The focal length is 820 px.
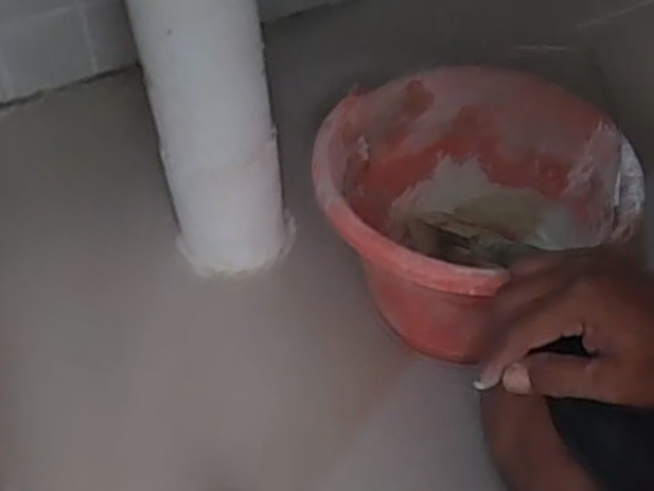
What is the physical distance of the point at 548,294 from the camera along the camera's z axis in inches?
18.69

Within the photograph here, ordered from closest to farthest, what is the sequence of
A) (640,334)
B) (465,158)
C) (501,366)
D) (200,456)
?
(640,334) < (501,366) < (200,456) < (465,158)

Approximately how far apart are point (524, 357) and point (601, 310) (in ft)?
0.186

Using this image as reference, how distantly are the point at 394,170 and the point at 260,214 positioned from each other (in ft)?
0.401

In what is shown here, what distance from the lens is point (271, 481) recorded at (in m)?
0.617

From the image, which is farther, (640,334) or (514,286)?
(514,286)

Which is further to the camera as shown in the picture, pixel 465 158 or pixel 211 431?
pixel 465 158

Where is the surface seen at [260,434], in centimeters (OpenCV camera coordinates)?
(-4.5, 13.9, 63.7)

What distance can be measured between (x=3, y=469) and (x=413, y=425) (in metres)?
0.286

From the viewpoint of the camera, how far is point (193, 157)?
0.647 metres

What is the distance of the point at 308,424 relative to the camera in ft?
2.129

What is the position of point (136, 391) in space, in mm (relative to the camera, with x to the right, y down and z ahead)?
(-134, 106, 644)

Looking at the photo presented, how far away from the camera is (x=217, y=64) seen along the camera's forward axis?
59.7 cm

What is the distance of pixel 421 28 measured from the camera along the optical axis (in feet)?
3.671

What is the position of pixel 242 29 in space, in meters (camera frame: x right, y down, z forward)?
(-0.057, -0.152, 0.587)

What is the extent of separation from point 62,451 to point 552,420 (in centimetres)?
34.8

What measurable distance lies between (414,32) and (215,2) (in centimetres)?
61.2

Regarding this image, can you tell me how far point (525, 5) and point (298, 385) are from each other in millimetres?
734

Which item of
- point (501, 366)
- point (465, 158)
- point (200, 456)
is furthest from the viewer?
point (465, 158)

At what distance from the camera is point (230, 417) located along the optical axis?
642 mm

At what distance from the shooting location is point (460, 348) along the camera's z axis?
65.7 centimetres

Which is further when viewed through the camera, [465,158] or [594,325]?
[465,158]

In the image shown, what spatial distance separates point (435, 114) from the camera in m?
0.707
